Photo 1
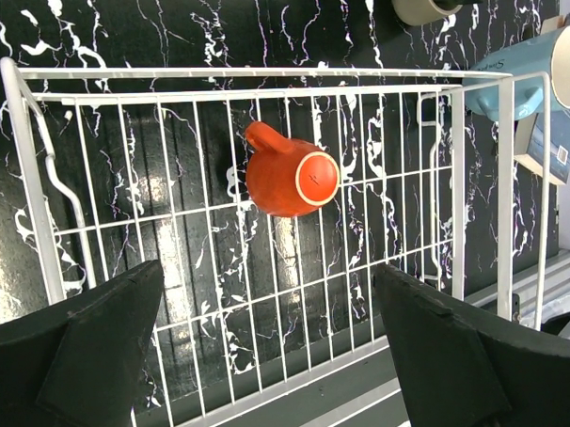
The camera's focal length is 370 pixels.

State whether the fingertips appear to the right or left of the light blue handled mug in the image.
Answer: left
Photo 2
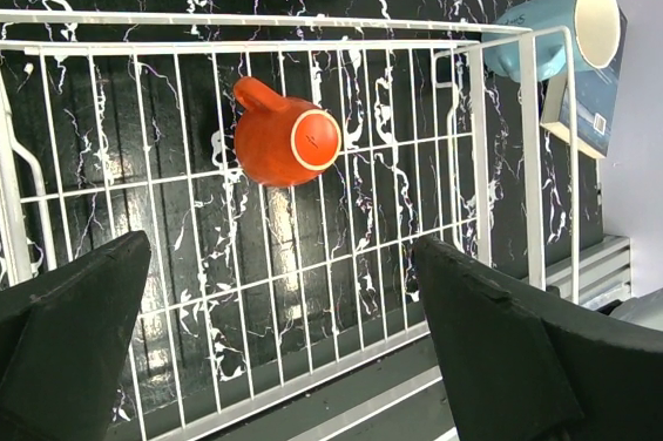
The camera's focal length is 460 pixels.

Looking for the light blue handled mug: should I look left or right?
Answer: right
